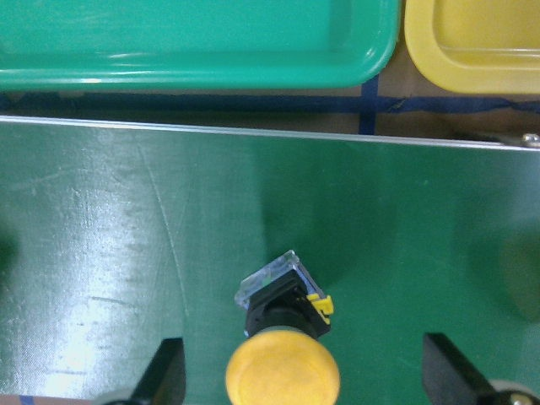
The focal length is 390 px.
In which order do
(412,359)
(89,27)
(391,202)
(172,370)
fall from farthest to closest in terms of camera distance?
1. (89,27)
2. (412,359)
3. (391,202)
4. (172,370)

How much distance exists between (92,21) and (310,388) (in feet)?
0.74

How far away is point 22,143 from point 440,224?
20.0 cm

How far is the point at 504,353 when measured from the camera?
20.6cm

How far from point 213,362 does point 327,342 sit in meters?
0.06

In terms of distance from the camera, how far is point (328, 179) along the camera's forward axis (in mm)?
183

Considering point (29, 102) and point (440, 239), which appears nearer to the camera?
point (440, 239)

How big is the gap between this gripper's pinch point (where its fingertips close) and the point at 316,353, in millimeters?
21

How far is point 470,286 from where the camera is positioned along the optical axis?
197 mm

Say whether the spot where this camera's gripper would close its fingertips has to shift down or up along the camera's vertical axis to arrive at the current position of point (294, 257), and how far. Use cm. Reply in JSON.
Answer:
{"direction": "up", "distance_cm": 3.1}

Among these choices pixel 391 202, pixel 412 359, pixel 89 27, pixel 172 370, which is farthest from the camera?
pixel 89 27

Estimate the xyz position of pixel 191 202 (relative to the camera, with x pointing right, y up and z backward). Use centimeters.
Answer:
(-3.8, 0.0, -18.7)

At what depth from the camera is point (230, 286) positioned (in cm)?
19.8

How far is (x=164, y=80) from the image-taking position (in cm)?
21.3

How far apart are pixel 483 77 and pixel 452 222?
0.08 meters

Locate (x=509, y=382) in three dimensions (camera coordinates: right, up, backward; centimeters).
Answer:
(12.8, -9.7, -21.0)

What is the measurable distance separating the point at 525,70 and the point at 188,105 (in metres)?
0.19

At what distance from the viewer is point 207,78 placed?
0.21m

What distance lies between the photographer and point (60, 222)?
0.19m

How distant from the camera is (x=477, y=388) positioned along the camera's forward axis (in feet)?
0.36

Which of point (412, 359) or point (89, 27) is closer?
point (412, 359)

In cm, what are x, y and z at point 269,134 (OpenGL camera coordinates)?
(-0.1, 3.1, -17.8)

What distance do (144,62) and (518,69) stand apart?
20.4cm

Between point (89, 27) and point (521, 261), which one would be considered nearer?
point (521, 261)

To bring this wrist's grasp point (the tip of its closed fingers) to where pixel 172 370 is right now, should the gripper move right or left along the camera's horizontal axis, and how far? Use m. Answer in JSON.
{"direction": "left", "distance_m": 0.044}

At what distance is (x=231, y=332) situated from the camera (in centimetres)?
20.5

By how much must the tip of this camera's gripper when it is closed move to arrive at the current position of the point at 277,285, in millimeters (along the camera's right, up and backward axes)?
(-9, 20, -16)
